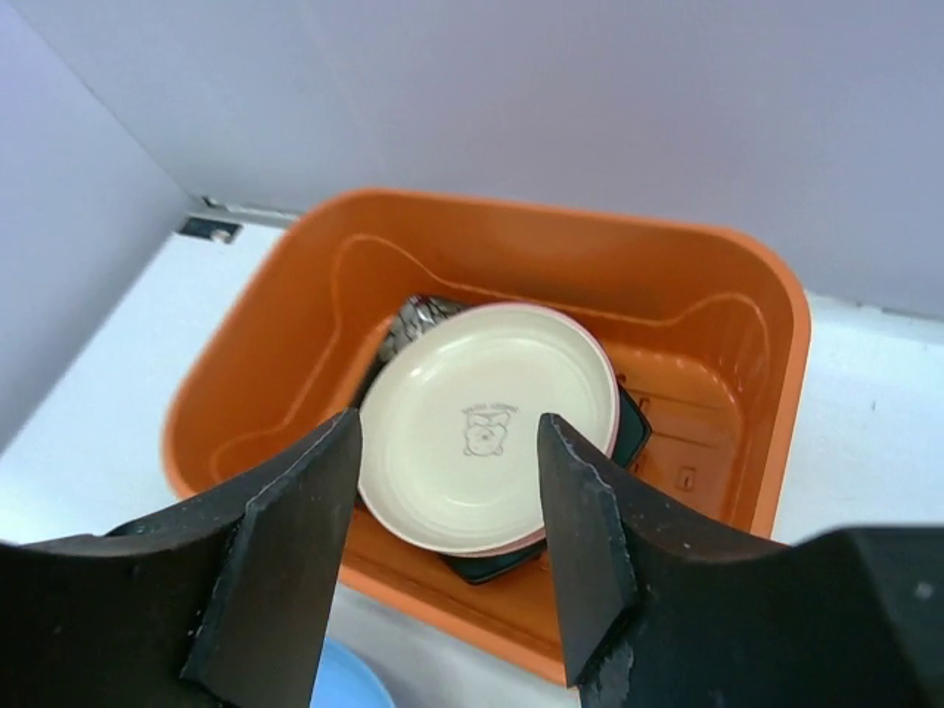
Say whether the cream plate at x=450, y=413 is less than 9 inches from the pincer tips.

no

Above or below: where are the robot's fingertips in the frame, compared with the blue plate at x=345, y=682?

above

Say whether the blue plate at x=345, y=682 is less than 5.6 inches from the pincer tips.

no

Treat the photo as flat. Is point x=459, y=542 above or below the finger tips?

below

